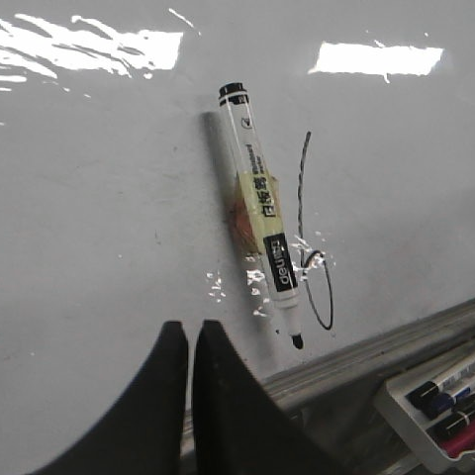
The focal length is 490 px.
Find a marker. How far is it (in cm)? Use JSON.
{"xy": [256, 185], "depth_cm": 23.3}
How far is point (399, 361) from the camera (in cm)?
29.1
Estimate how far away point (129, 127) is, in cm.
22.1
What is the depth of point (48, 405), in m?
0.19
